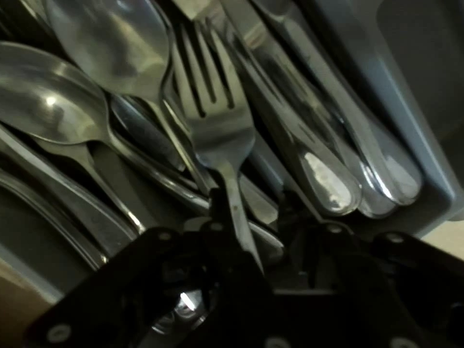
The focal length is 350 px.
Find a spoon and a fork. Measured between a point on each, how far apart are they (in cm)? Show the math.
Spoon: at (33, 92), depth ≈ 14.8 cm
Fork: at (218, 135), depth ≈ 14.3 cm
Difference across the image ≈ 7.9 cm
Depth difference = 14.8 - 14.3 = 0.5 cm
Straight-line distance = sqrt(difference across the image^2 + depth difference^2) = sqrt(7.9^2 + 0.5^2) = 7.9 cm
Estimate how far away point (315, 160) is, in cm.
17.1
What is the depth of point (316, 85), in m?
0.17
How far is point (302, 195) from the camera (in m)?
0.17
